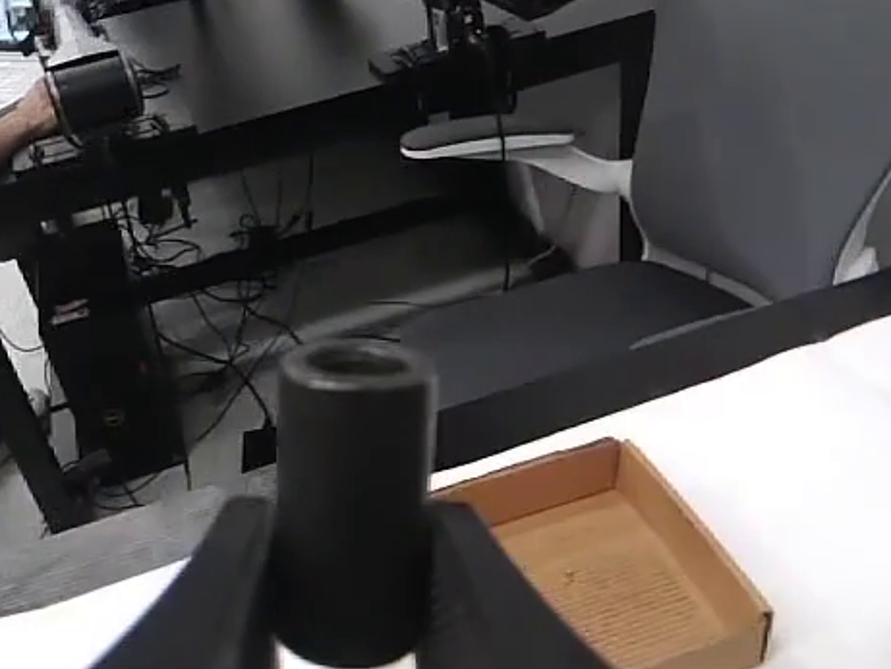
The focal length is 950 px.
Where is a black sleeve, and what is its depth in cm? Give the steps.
Location: (352, 472)
Edge pixels: (345, 668), (359, 340)
Apparent span = sqrt((359 - 345)**2 + (668 - 340)**2) = 328 px
Actual span ~ 3.6 cm
Distance = focal length * actual span / apparent span = 950 * 3.6 / 328 = 10.4 cm
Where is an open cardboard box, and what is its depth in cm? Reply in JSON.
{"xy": [704, 567], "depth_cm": 54.4}
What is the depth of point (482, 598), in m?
0.090
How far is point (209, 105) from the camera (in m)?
1.426
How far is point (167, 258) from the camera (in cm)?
248.9
